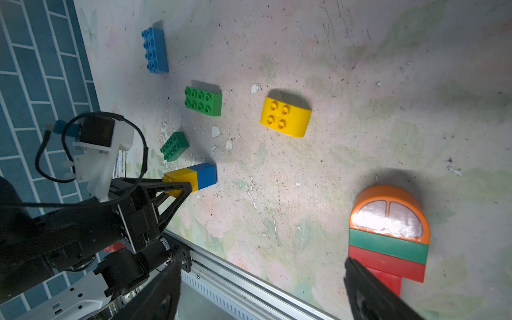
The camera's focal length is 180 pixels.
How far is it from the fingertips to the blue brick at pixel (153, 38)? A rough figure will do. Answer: 39 centimeters
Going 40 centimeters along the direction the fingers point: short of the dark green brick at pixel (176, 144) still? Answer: No
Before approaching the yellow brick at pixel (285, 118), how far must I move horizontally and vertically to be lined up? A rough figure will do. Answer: Right 3 centimeters, then up 4 centimeters
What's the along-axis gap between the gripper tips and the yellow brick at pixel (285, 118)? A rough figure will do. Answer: 15 centimeters
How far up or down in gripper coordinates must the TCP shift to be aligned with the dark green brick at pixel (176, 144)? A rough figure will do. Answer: Down 3 centimeters
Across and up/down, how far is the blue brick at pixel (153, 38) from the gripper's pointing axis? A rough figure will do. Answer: Left 19 centimeters, then up 13 centimeters
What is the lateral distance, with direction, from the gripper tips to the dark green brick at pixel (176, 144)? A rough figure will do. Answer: Left 16 centimeters
